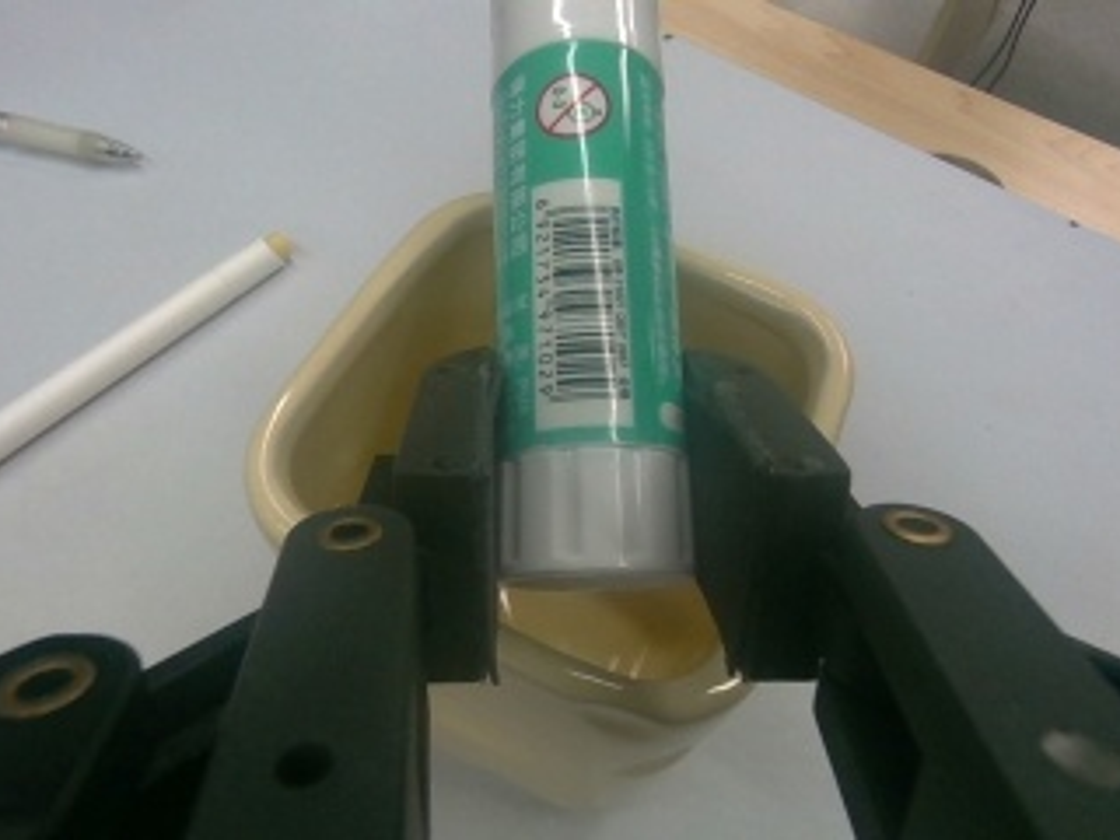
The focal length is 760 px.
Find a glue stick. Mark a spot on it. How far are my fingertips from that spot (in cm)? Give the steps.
Where the fingertips would meet: at (594, 464), depth ≈ 11.2 cm
Glue stick: at (593, 502), depth ≈ 9.1 cm
Ahead = object depth − fingertip depth = 9.1 − 11.2 = -2.1 cm
Right of the fingertips ≈ -0.2 cm
Down from the fingertips ≈ 0.3 cm
Distance = √(ahead² + right² + down²) = √((-2.1)² + (-0.2)² + 0.3²) = 2.1 cm
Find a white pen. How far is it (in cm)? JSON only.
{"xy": [12, 131], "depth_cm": 30.3}
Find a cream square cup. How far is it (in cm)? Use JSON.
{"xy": [614, 691], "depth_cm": 9.7}
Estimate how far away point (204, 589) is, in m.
0.212
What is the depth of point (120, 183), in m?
0.301
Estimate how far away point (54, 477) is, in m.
0.229
